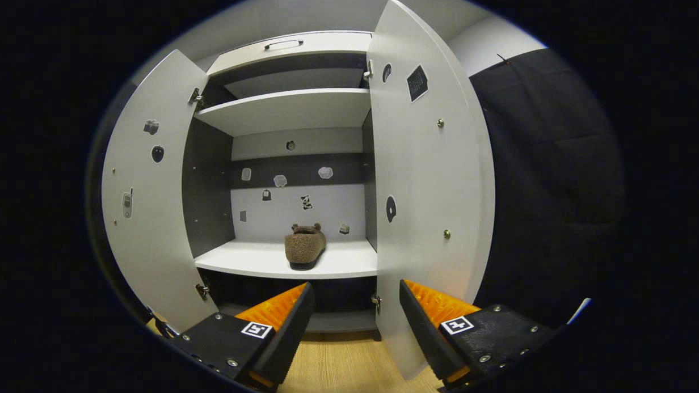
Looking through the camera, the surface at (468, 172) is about 0.100 m away.
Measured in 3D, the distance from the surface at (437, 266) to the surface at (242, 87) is 0.779 m.
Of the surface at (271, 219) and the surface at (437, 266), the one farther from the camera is the surface at (271, 219).
